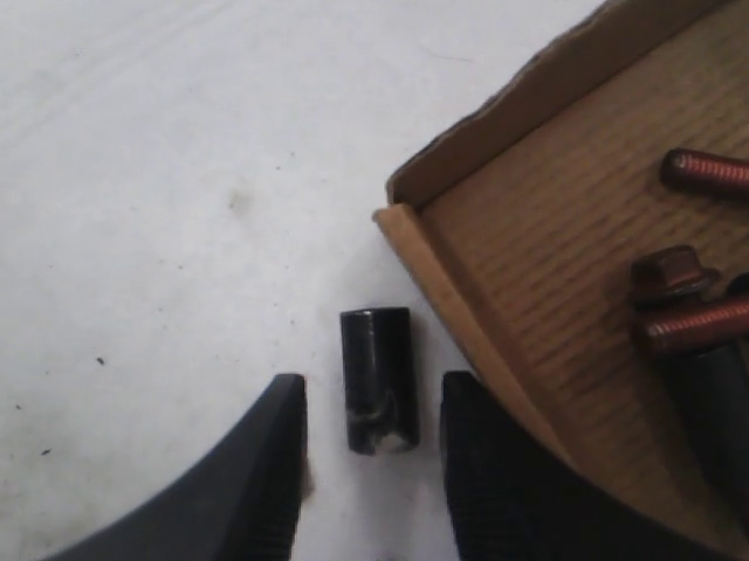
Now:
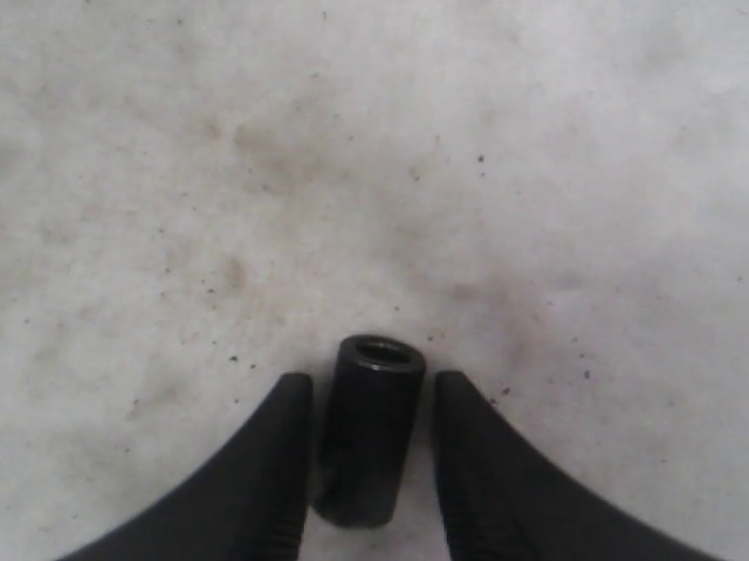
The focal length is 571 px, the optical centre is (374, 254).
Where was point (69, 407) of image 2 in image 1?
out of view
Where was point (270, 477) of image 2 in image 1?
on the gripper
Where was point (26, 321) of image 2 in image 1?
out of view
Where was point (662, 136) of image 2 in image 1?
out of view
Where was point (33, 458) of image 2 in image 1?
out of view
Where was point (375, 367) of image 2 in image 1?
moved
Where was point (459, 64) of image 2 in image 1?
out of view
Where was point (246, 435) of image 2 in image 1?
on the gripper
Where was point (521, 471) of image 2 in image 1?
on the gripper
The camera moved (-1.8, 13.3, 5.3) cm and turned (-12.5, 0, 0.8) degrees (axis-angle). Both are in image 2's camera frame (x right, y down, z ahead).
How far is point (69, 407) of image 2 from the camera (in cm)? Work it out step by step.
Same point in image 1: out of view, so can't triangulate
Depth ≈ 12.7 cm
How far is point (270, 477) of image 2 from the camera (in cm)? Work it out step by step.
Same point in image 1: it moves with the camera, so can't triangulate
Depth ≈ 7.8 cm
